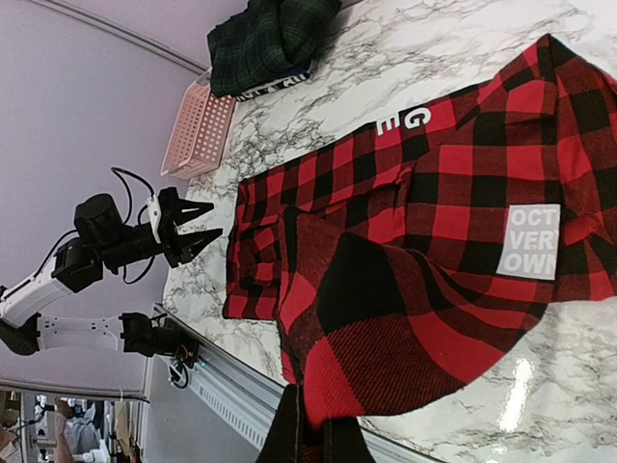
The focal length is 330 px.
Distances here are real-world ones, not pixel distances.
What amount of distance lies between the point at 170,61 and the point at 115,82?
0.195 m

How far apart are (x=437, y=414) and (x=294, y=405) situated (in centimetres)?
29.2

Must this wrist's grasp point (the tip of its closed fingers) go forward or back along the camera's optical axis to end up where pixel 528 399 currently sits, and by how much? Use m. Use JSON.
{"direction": "forward", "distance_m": 0.133}

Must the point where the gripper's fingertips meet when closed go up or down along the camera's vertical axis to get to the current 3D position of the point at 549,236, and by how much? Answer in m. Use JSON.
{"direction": "up", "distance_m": 0.045}

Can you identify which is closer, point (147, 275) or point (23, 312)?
point (23, 312)

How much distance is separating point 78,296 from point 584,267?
40.00 inches

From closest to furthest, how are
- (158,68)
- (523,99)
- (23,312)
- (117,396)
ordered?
(523,99), (23,312), (117,396), (158,68)

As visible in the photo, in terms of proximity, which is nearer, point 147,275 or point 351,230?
point 351,230

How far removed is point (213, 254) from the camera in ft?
2.285

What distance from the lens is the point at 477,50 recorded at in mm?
346

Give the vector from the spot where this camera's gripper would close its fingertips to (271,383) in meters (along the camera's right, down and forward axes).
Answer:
(-0.047, 0.186, 0.382)

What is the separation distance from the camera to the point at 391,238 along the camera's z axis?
356 millimetres

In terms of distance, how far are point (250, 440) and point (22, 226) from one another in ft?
2.415

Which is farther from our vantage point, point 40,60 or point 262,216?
point 40,60

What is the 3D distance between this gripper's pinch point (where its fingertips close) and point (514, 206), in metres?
0.275

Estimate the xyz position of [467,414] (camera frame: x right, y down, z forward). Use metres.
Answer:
(0.164, 0.183, 0.265)

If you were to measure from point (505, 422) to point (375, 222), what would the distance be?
26.2 centimetres

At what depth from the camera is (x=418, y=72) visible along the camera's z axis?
1.346 feet

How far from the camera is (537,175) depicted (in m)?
0.259

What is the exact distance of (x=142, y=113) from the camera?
2.795ft

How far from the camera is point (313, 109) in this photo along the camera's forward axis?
56.3cm

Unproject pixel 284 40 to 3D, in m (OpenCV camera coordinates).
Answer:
(-0.029, -0.343, 0.539)

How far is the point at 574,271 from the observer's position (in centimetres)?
21.8

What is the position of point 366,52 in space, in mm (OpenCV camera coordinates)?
(110, -295, 497)

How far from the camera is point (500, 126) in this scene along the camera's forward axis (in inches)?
11.09

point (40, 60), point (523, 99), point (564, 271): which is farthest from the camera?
point (40, 60)

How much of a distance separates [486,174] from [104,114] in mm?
915
